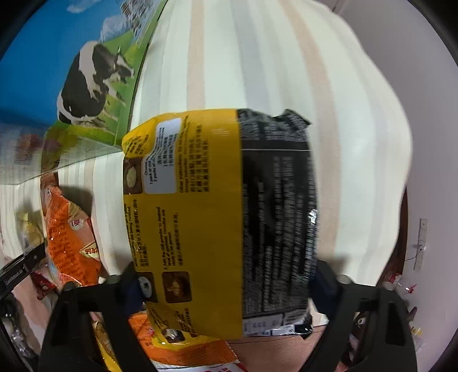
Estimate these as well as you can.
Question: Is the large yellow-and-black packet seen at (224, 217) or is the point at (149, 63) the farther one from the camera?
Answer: The point at (149, 63)

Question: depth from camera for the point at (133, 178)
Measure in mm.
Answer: 70mm

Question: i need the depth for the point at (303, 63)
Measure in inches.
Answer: 4.4in

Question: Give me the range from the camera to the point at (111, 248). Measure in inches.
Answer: 5.3in

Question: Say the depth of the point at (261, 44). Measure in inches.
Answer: 4.6in

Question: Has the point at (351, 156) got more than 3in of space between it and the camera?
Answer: Yes

